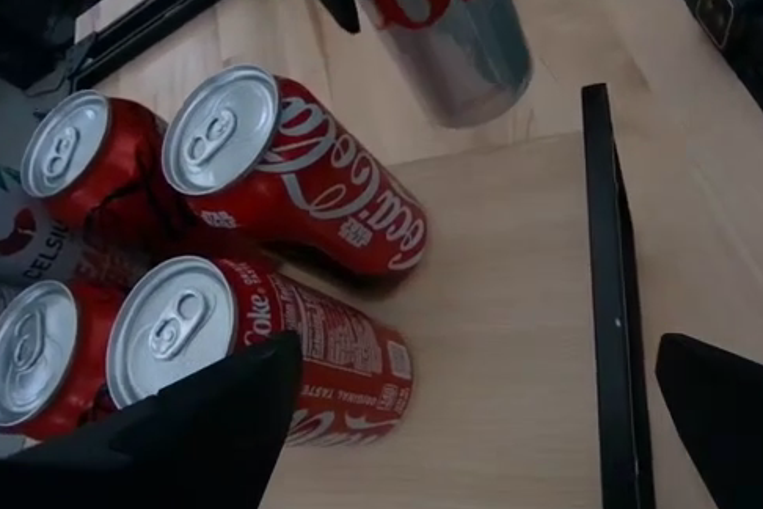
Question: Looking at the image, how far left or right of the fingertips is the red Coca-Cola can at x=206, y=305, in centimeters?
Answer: 8 centimeters to the left

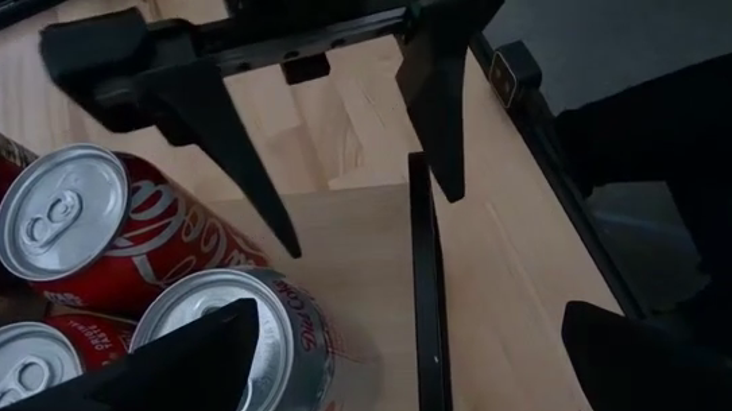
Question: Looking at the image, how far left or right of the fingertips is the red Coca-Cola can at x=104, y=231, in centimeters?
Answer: 10 centimeters to the left

